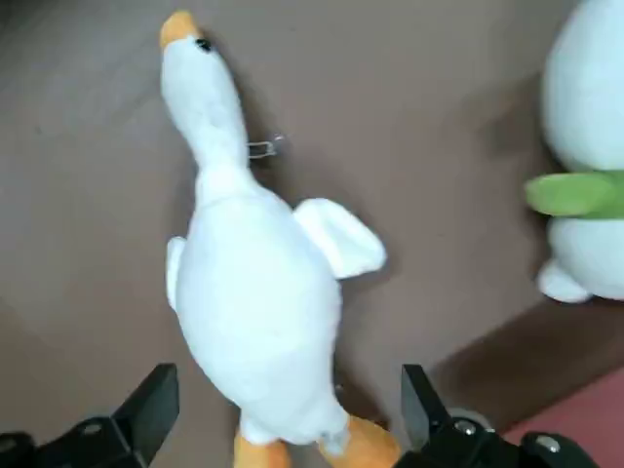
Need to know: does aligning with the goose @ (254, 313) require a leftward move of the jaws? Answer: yes
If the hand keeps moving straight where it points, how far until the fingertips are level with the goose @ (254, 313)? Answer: The along-axis distance from the fingertips to the goose @ (254, 313) works out to 0.060 meters.
